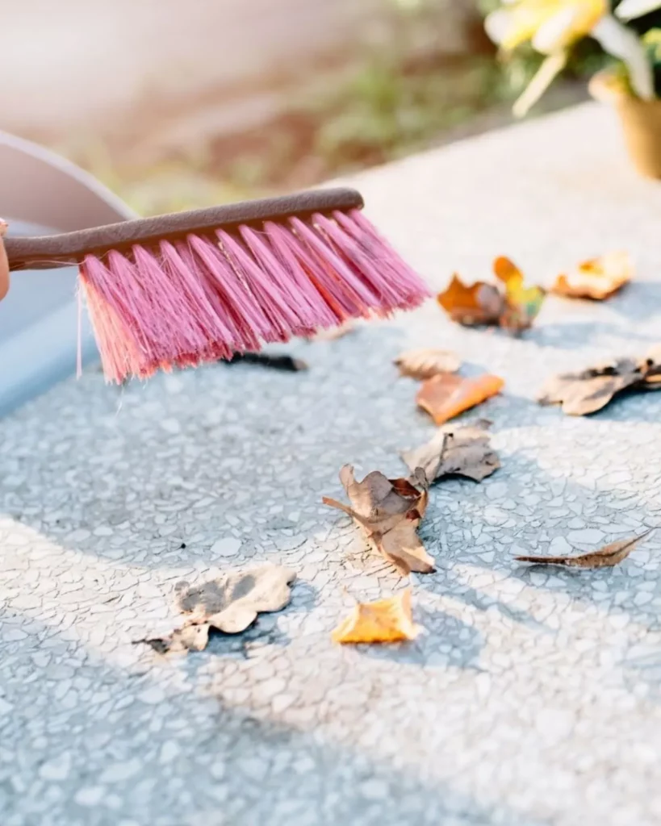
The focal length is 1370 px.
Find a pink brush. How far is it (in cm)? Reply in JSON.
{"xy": [227, 278], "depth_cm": 71.8}
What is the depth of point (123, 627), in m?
0.647
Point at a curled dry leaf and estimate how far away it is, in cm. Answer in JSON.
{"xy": [227, 606], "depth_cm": 64.5}
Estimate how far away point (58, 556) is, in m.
0.711
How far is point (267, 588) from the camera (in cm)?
65.3
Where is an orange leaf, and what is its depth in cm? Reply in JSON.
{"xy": [379, 622], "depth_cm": 61.9}
